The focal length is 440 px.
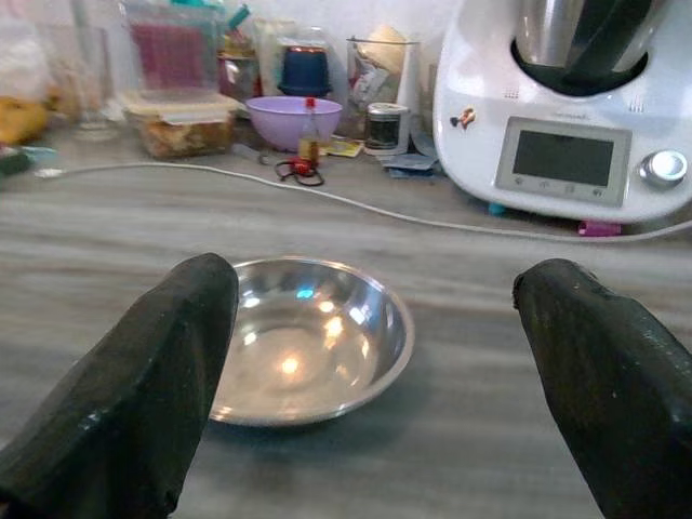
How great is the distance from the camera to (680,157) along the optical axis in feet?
1.324

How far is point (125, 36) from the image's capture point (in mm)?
623

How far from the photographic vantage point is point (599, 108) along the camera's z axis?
0.443 m

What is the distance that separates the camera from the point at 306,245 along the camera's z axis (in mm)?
368

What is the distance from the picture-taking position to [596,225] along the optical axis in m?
0.417

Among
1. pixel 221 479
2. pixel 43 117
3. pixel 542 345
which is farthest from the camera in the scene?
pixel 43 117

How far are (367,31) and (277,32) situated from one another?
0.485 ft

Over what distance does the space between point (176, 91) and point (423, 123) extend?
361mm

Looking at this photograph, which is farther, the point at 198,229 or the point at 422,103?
the point at 422,103

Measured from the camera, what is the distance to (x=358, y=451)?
19.8 cm

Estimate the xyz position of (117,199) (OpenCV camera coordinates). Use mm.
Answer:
(-226, -53, 429)

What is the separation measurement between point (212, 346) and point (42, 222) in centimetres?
38.2

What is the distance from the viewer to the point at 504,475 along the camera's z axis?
19.2 cm

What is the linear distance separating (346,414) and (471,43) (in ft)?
1.480

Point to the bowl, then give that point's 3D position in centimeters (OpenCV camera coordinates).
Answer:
[303, 342], at (-2.6, 5.2, 25.9)

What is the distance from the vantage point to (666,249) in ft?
1.327

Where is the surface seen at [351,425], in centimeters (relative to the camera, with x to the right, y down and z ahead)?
(0.3, 8.3, 21.0)

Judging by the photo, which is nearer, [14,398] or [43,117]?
[14,398]
